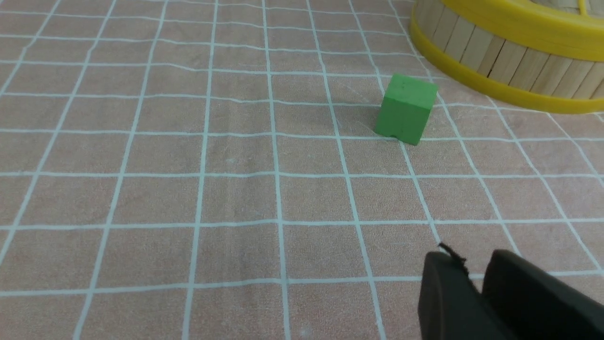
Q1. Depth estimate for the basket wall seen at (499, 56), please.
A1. 35.5 cm

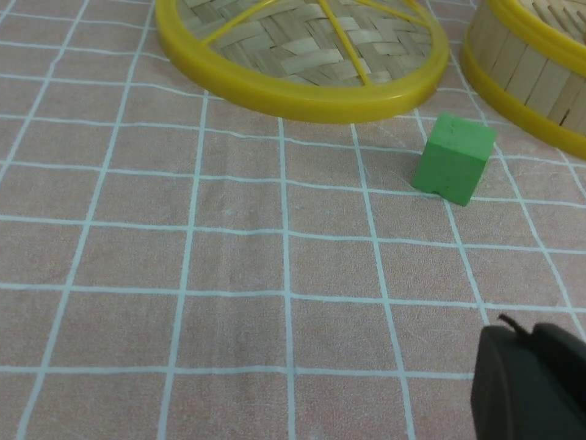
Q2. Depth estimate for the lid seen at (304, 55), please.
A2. 36.8 cm

